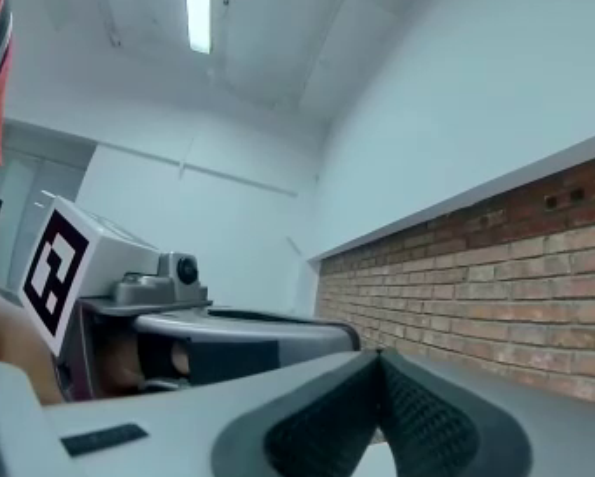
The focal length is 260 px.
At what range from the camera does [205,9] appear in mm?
1726

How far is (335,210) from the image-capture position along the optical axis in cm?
203.5

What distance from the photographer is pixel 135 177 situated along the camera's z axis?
104.80 inches

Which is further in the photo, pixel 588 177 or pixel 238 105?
pixel 238 105

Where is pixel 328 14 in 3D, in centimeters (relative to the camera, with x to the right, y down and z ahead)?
(14.5, -188.6, 182.8)

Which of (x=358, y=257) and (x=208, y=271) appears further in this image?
(x=208, y=271)

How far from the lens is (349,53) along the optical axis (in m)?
2.079

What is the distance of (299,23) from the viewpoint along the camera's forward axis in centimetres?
199.3

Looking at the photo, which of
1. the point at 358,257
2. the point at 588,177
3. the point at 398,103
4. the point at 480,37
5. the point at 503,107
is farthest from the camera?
the point at 358,257

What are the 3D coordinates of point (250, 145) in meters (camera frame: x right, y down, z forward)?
(-0.560, -1.028, 2.971)

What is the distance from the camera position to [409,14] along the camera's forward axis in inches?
55.11

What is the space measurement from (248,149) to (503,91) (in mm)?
2728

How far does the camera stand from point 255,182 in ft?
9.506

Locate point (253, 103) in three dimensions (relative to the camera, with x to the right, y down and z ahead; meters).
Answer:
(-0.589, -1.598, 3.066)

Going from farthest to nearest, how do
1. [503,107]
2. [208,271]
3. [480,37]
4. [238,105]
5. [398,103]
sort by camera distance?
[238,105] > [208,271] > [398,103] > [480,37] > [503,107]

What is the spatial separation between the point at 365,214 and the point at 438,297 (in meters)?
0.668

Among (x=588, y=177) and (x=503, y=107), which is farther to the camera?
(x=503, y=107)

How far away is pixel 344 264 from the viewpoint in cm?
200.8

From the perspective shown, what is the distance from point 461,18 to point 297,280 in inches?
97.96

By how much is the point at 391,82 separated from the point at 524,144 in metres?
1.255

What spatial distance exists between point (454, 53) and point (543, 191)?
2.423ft

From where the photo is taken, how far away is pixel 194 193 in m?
2.763

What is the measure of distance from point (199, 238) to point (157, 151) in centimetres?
105.1
